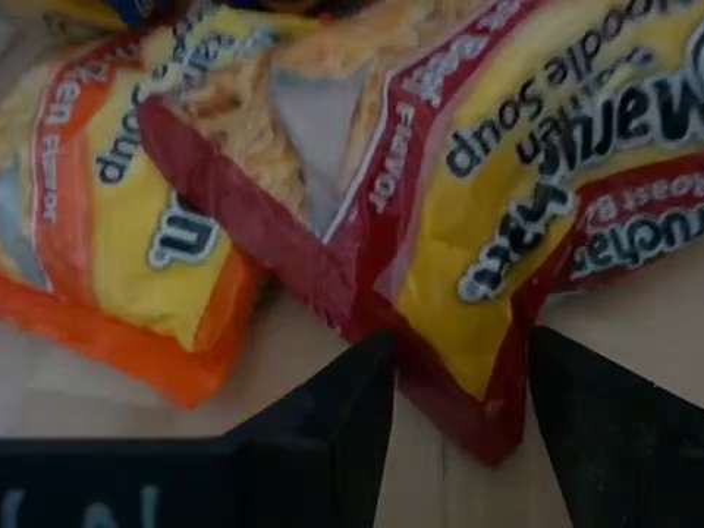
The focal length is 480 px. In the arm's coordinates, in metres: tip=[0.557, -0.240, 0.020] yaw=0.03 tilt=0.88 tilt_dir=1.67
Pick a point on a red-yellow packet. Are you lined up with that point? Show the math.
Red-yellow packet: pixel (539, 163)
Spot straight below the gripper: (468, 351)
Gap right in the picture ≈ 0.016 m
Gap up in the picture ≈ 0.028 m
Picture right, in the arm's axes = (cos(yaw), sin(yaw)) = (cos(0.03), sin(0.03)) = (1.000, 0.030)
Picture up, in the arm's axes = (-sin(yaw), cos(yaw)) = (-0.030, 1.000)
Move = gap right × picture right + gap up × picture up = 0.016 × (1.000, 0.030) + 0.028 × (-0.030, 1.000) = (0.015, 0.028) m
Goal = tip + move = (0.557, -0.240) + (0.015, 0.028) = (0.572, -0.212) m
Length of the move = √(0.015² + 0.028²) = 0.032 m
Lined up (within 0.02 m)? 0.032 ≥ 0.02, so no
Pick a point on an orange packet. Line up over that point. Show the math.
Orange packet: pixel (85, 220)
Spot straight below the gripper: (468, 351)
Gap right in the picture ≈ -0.095 m
Gap up in the picture ≈ 0.032 m
Picture right, in the arm's axes = (cos(yaw), sin(yaw)) = (cos(0.03), sin(0.03)) = (1.000, 0.030)
Picture up, in the arm's axes = (-sin(yaw), cos(yaw)) = (-0.030, 1.000)
Move = gap right × picture right + gap up × picture up = -0.095 × (1.000, 0.030) + 0.032 × (-0.030, 1.000) = (-0.096, 0.029) m
Goal = tip + move = (0.557, -0.240) + (-0.096, 0.029) = (0.461, -0.211) m
Length of the move = √((-0.096)² + 0.029²) = 0.100 m
Lined up before moving (within 0.02 m)? 0.100 ≥ 0.02, so no
